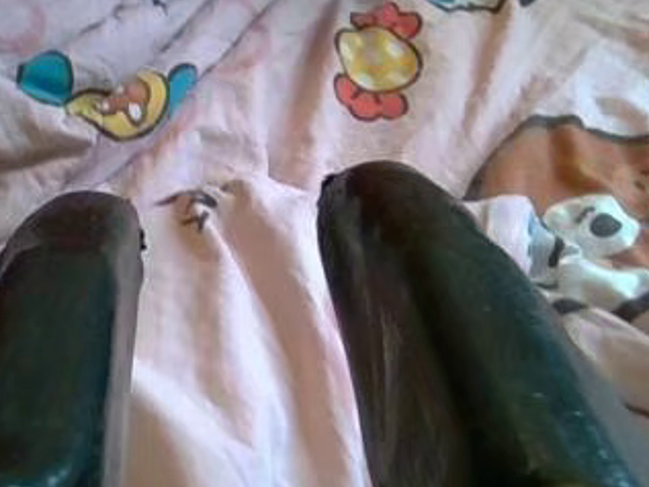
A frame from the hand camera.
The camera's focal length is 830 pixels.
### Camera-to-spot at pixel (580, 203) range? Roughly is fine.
519 millimetres

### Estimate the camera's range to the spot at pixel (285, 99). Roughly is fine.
552 millimetres

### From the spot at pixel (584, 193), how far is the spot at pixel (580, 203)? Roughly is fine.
11 millimetres

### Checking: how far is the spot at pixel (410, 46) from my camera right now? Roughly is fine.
617 millimetres

